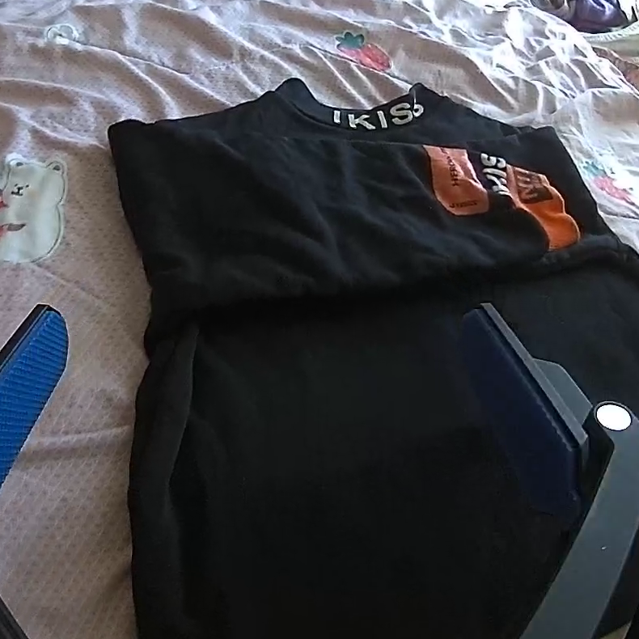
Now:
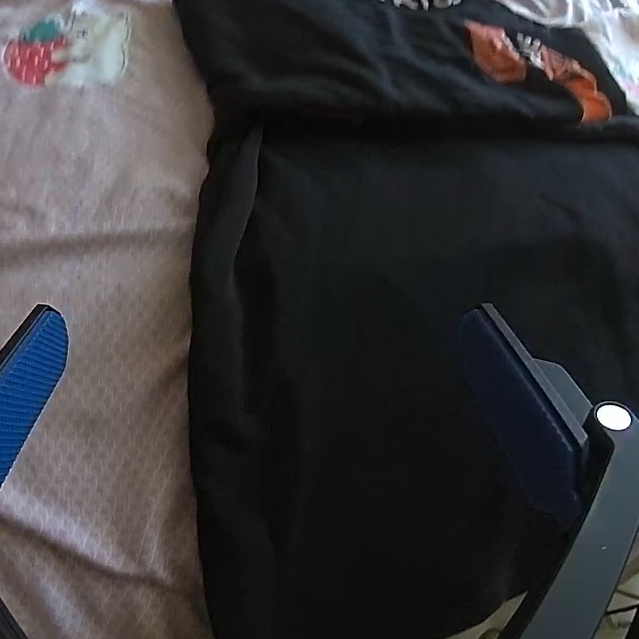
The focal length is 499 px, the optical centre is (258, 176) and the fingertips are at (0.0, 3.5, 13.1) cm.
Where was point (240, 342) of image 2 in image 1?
[178, 560]
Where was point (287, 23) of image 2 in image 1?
[228, 181]
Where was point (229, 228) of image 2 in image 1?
[164, 448]
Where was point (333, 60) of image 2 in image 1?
[276, 230]
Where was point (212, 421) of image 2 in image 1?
[156, 625]
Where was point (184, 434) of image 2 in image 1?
[133, 629]
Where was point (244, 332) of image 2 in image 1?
[181, 549]
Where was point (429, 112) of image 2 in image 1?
[378, 285]
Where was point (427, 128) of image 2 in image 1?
[376, 297]
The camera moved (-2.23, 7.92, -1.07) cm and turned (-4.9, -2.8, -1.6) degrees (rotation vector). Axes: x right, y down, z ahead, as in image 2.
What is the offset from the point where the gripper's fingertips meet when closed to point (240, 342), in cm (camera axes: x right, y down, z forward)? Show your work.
Match in image 1: (178, 560)
Lens distortion: too large to triangulate
Depth ≈ 18.3 cm
Right of the camera ≈ -0.7 cm
Down from the camera ≈ 6.3 cm
Offset = (right, down, depth) − fingertips = (-0.7, 6.3, 18.3) − (0.0, 3.5, 13.1) = (-0.7, 2.8, 5.2) cm
Between the fingers? no
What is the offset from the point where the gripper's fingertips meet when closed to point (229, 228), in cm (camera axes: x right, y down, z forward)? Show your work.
Match in image 1: (164, 448)
Lens distortion: too large to triangulate
Depth ≈ 21.2 cm
Right of the camera = (x − centre x) × depth ÷ focal length = (229 − 258) × 21.2 ÷ 499 = -1.2 cm
Down from the camera = (y − centre y) × depth ÷ focal length = (228 − 176) × 21.2 ÷ 499 = 2.2 cm
Offset = (right, down, depth) − fingertips = (-1.2, 2.2, 21.2) − (0.0, 3.5, 13.1) = (-1.2, -1.3, 8.1) cm
Between the fingers? no
